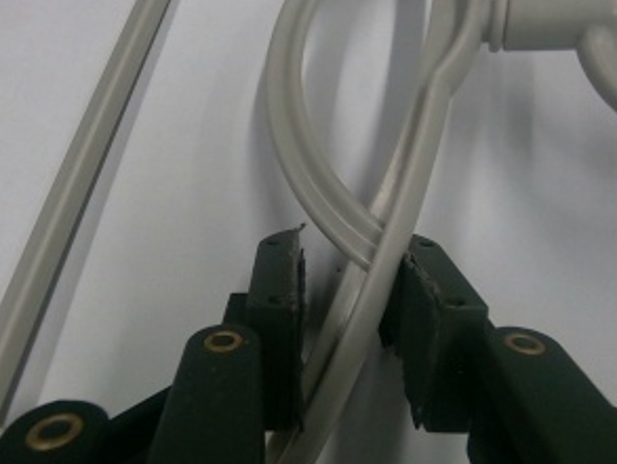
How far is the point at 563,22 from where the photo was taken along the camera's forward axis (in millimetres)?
93

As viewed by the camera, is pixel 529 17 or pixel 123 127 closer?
pixel 529 17

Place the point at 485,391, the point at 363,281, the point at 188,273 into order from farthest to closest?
the point at 188,273
the point at 363,281
the point at 485,391

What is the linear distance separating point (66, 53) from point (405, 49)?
0.113 meters

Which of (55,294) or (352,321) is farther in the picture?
(55,294)

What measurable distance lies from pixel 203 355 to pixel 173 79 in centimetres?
10.7

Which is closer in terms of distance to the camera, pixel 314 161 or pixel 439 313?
pixel 439 313

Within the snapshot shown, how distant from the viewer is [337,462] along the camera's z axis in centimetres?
10.4

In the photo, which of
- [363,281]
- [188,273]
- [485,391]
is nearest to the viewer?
[485,391]

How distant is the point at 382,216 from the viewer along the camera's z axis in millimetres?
91

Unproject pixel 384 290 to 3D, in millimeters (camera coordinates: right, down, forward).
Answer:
(14, 11, 87)

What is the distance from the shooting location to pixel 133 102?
0.145 m

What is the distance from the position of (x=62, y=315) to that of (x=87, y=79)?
0.078 m

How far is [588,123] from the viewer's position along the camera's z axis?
124 mm

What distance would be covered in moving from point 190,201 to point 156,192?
0.43 inches

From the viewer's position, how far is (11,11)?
0.165 m

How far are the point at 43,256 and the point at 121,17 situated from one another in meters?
0.086

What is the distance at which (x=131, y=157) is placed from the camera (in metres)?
0.138

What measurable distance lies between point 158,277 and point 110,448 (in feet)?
0.222

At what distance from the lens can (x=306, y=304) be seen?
0.325 feet

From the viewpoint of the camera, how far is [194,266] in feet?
0.405

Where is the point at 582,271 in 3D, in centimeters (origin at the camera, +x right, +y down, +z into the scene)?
(6.7, 1.0, 11.1)

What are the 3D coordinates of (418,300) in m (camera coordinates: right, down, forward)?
(0.019, 0.012, 0.080)
